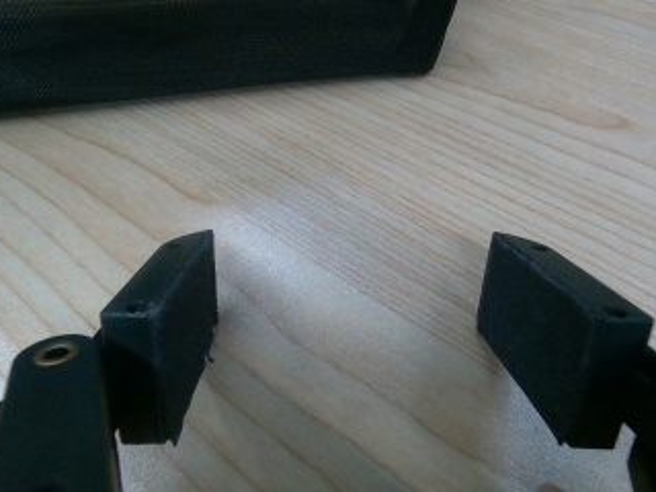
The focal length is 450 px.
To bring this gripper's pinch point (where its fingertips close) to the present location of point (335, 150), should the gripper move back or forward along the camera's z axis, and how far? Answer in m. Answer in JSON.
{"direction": "forward", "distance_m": 0.019}

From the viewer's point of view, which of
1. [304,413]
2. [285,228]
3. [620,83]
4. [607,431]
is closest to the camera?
[607,431]

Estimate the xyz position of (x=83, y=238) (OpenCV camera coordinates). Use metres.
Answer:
(-0.065, -0.002, 0.114)

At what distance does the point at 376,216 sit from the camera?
0.121 metres

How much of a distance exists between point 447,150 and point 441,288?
1.77 inches

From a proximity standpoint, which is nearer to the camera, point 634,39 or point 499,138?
point 499,138

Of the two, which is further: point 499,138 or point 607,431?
point 499,138

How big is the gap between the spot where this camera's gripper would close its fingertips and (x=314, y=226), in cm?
1.5

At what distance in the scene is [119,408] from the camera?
6.3 cm

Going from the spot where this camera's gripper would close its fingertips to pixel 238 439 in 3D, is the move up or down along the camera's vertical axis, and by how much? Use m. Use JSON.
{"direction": "down", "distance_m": 0.034}

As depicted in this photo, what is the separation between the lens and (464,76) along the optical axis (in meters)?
0.150

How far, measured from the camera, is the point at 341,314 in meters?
0.107

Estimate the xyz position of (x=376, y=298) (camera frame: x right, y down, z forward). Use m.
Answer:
(0.012, 0.013, 0.109)

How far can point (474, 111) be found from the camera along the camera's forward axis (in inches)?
5.59

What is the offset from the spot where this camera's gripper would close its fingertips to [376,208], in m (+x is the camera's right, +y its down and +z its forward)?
(0.010, -0.017, 0.009)

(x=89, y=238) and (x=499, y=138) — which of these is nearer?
(x=89, y=238)

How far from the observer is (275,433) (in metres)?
0.093

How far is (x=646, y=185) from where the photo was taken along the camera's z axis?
129mm

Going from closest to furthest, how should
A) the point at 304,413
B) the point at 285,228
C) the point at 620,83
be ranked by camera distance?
the point at 304,413
the point at 285,228
the point at 620,83

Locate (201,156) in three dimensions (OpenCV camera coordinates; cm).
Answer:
(-3.7, -2.6, 12.9)

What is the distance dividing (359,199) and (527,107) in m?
0.066

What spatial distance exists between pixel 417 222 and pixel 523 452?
5.8 centimetres

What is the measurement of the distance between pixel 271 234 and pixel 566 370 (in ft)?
0.240

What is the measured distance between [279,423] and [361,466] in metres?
0.019

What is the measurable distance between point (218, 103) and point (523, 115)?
0.315ft

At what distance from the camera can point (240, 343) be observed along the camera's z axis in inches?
4.02

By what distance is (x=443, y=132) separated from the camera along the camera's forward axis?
5.39 inches
